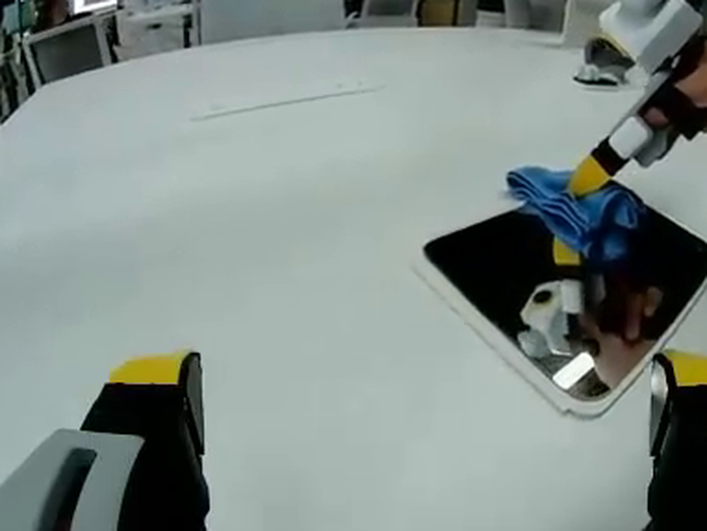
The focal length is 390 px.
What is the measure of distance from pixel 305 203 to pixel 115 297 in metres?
0.183

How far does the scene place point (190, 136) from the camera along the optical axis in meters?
0.477

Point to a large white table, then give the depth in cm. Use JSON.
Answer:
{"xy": [184, 205], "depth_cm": 35.0}

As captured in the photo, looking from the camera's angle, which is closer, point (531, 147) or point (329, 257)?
point (329, 257)

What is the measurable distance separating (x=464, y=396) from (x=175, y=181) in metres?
0.351

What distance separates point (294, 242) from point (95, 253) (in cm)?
18.8

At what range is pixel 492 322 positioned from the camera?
9.06 inches

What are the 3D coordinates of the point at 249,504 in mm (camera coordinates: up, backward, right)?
(-115, -159, -54)

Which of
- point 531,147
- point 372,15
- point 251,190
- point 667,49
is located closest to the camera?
point 667,49

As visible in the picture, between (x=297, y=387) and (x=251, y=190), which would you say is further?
(x=251, y=190)

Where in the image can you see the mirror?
(570, 297)

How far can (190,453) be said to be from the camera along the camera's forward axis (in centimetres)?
8.1

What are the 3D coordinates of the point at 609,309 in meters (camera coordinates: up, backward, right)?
(-0.036, -0.225, 0.170)

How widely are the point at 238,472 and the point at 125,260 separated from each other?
204mm

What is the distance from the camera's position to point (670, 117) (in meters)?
0.192

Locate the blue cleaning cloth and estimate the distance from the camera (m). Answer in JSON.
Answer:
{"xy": [589, 210], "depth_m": 0.270}

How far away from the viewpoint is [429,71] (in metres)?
0.689

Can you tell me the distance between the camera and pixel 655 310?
0.216m

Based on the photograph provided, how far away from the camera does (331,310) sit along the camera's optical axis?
251mm

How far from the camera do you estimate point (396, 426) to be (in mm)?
190
